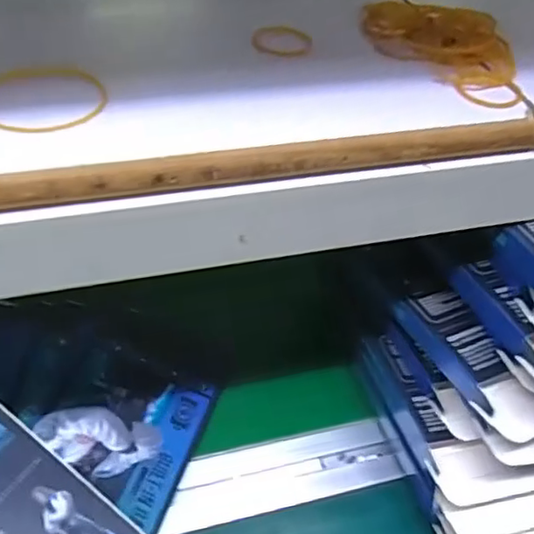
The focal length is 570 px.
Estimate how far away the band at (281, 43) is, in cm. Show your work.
Opposite edges: (250, 40), (312, 40)
Real span: about 2.9 cm
Span in pixels = 312 - 250 = 62 px
Depth = focal length * real span / span in pixels = 570 * 2.9 / 62 = 26.7 cm
